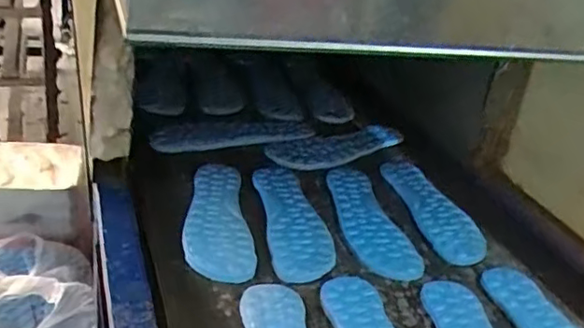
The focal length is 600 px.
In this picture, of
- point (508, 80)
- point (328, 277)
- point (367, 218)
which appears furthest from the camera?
point (508, 80)

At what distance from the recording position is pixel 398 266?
2.292 feet

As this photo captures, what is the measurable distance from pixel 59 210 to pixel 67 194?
42 mm

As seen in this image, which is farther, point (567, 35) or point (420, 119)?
point (420, 119)

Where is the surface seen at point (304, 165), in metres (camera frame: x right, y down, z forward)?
(0.018, 0.003, 0.891)

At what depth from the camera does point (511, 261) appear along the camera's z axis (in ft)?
2.43

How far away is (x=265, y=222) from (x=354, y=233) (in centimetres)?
11.1

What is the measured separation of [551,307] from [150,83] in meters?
0.63

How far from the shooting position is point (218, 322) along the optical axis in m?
0.59

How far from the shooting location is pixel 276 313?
1.951 ft

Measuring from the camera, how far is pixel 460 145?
1.01 meters

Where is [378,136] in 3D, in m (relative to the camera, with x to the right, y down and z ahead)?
(0.146, -0.046, 1.019)

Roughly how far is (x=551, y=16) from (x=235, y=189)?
43.7cm

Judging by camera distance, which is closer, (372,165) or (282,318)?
(282,318)

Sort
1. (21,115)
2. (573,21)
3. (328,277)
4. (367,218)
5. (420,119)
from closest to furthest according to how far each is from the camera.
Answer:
(573,21) < (328,277) < (367,218) < (420,119) < (21,115)

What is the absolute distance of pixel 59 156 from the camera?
1.49 meters

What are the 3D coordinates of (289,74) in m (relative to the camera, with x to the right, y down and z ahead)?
(-0.004, -0.142, 0.959)

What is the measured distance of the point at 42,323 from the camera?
3.102 ft

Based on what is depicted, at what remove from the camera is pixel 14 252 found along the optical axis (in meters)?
1.37

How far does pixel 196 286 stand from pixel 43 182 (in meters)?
0.91

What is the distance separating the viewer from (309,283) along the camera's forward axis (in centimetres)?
64.8

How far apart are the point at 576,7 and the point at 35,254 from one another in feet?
3.97

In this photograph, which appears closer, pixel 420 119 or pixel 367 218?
pixel 367 218
